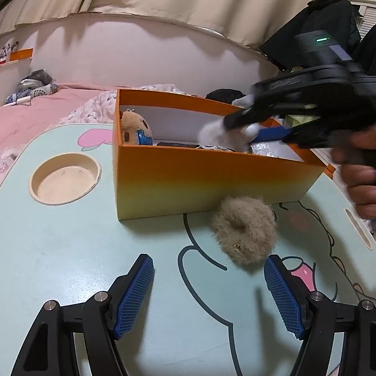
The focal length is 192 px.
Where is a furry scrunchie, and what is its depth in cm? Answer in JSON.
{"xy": [244, 231], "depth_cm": 14.0}
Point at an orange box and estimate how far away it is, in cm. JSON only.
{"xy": [208, 183], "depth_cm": 15.1}
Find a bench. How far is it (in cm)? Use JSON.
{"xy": [53, 248], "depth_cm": 9.7}
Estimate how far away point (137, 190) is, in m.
0.13
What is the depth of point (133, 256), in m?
0.12
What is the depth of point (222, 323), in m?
0.11
